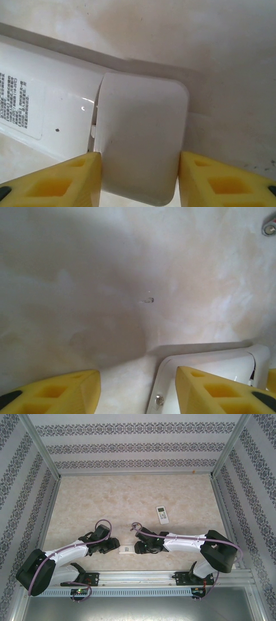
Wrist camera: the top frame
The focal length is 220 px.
How wide is the white cover plate at (x=142, y=122) from the gripper's point of view? Round it.
About 4cm
distance from camera to the label at (x=11, y=102)? Round it.
About 11cm
The white cover plate at (x=142, y=122) is how far from the camera? Round it.
About 9cm
